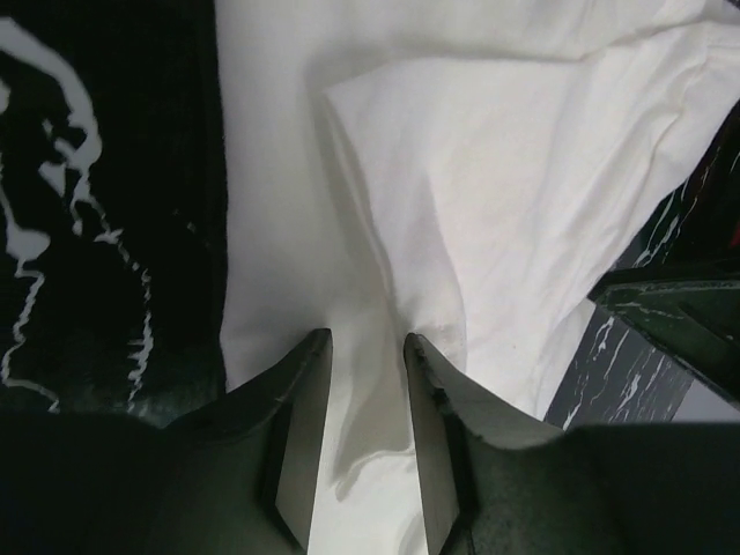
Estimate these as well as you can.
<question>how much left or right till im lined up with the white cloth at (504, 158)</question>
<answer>Right: 2.0 in.</answer>
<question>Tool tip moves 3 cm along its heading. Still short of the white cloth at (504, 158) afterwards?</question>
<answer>Yes.</answer>
